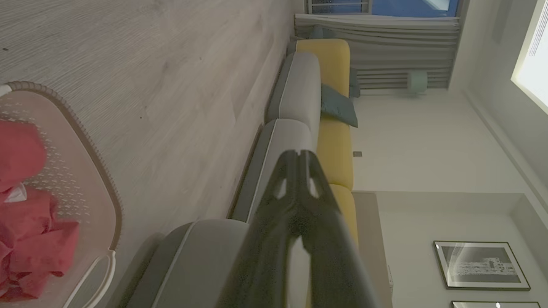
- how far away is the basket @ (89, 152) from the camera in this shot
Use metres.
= 0.47
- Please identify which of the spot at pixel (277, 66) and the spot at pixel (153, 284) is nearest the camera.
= spot at pixel (153, 284)
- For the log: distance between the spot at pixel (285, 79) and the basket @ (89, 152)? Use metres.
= 2.20
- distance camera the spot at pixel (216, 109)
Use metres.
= 1.33
